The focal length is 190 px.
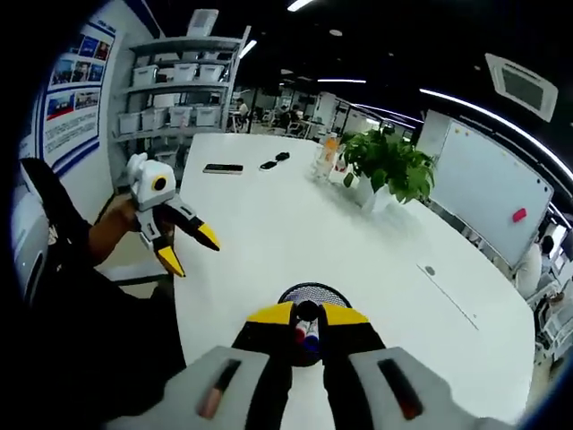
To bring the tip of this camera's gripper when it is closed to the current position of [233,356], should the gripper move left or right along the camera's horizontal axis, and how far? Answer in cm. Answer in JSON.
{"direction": "left", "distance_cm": 3.5}

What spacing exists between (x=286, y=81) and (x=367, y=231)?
5.998 meters

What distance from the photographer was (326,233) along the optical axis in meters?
0.499

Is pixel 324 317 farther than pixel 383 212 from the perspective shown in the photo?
No

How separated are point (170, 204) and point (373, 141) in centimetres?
58.5

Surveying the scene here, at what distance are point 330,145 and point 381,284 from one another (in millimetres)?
632

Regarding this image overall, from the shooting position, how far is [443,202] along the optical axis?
3.371ft

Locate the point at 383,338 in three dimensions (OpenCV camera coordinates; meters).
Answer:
(0.146, 0.210, 0.262)

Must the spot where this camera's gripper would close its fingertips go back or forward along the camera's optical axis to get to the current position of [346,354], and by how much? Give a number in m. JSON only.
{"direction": "back", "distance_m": 0.069}

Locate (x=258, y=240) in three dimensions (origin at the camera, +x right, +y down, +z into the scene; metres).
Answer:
(-0.095, 0.048, 0.416)

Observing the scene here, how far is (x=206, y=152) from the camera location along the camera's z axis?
884 millimetres

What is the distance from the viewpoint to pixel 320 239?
0.473 meters

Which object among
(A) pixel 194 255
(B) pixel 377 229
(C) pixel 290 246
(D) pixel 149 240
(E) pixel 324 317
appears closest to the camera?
(E) pixel 324 317

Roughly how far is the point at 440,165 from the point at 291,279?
4.157 feet

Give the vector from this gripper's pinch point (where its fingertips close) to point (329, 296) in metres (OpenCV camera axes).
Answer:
(0.023, 0.039, 0.089)

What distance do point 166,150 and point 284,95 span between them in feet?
14.167

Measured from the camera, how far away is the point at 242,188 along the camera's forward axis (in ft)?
2.014

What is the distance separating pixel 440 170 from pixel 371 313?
1.198 meters

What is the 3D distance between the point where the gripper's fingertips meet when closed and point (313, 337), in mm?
57

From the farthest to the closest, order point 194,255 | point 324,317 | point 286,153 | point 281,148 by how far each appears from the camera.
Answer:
point 281,148 > point 286,153 > point 194,255 > point 324,317

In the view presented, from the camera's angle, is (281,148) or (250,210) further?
(281,148)

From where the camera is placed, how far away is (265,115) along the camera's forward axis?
16.777 ft

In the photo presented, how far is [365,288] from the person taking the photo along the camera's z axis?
36.2cm

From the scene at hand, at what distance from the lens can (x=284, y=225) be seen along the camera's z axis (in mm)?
491

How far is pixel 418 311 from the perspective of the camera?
321 millimetres

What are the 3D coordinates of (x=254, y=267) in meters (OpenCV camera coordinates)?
(-0.088, 0.093, 0.349)

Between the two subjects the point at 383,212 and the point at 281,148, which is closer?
the point at 383,212
